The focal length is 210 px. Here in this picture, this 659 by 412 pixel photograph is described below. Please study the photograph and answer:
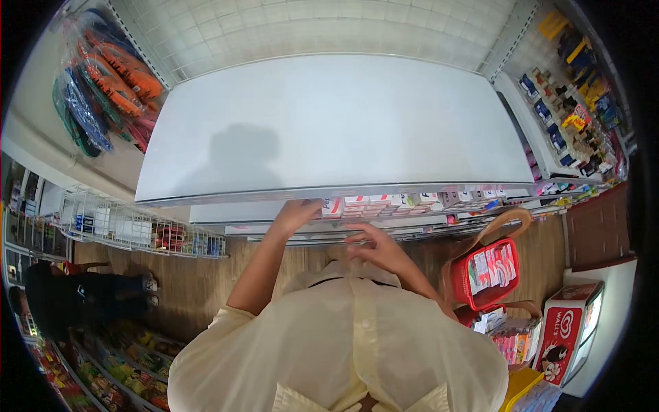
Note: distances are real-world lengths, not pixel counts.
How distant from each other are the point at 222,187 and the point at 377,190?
0.245 meters

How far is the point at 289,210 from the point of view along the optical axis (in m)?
0.429

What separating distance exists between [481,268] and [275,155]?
3.368 ft

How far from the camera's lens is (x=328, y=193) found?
312 mm

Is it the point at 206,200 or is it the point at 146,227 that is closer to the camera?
the point at 206,200

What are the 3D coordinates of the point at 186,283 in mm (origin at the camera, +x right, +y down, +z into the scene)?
(-1034, 613, 1314)

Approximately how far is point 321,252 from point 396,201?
1.045 meters

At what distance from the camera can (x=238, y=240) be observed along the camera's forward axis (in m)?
1.423

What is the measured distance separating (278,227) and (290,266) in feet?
3.466

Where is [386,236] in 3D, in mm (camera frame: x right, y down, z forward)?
(136, 66, 416)

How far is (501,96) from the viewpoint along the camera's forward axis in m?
0.362

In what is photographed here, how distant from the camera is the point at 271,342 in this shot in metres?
0.187

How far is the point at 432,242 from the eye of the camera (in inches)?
52.52

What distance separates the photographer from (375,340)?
0.624 feet

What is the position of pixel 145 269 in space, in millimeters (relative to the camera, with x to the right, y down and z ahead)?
(-1502, 562, 1294)

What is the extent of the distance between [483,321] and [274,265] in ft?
3.024

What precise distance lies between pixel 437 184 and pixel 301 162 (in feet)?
0.722

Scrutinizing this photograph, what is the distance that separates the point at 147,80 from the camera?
325 millimetres

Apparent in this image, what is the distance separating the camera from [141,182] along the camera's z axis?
0.332 m
